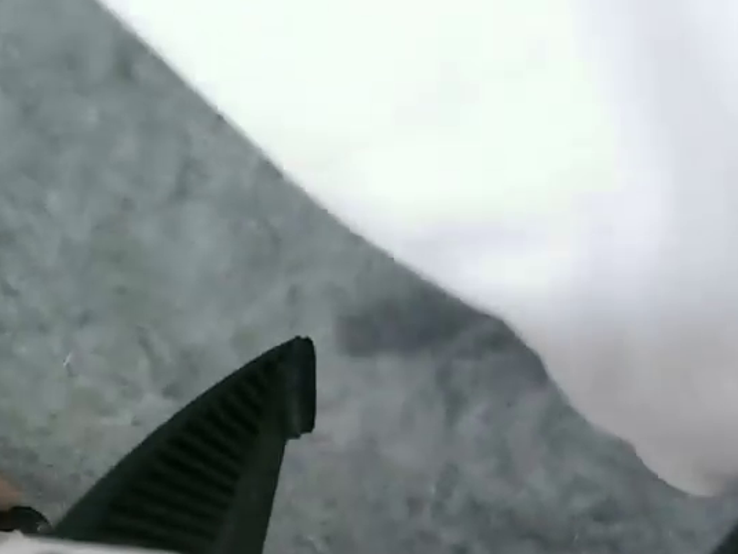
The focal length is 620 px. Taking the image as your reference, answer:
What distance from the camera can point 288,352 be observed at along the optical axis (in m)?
0.124

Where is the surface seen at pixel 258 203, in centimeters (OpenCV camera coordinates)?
(-2.4, -1.6, 13.5)

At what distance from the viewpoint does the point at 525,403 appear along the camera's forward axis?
15.2 cm

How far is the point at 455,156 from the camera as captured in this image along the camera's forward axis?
0.393 ft

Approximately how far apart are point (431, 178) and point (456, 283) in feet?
0.084

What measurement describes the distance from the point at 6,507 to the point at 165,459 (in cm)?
18.4

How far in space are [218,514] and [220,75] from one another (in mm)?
79

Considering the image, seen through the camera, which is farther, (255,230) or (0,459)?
(0,459)

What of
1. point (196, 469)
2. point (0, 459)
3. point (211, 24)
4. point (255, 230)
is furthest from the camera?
point (0, 459)

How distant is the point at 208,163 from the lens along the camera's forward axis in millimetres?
131

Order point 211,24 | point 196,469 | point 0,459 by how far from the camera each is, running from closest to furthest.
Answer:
point 196,469 → point 211,24 → point 0,459

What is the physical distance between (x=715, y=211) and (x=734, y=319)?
0.026 m

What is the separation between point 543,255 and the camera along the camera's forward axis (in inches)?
5.05

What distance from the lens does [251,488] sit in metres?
0.096

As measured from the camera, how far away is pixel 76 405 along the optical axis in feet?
0.621

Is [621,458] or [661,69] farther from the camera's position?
[621,458]

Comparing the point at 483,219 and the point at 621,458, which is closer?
the point at 483,219

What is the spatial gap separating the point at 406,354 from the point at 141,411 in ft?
0.281

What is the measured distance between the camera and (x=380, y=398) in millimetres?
161

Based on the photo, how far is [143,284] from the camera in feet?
0.508

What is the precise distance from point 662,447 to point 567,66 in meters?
0.095

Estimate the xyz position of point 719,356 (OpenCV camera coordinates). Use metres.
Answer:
(0.074, 0.017, 0.133)

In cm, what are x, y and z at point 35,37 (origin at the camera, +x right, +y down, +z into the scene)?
(-6.7, -4.8, 12.3)
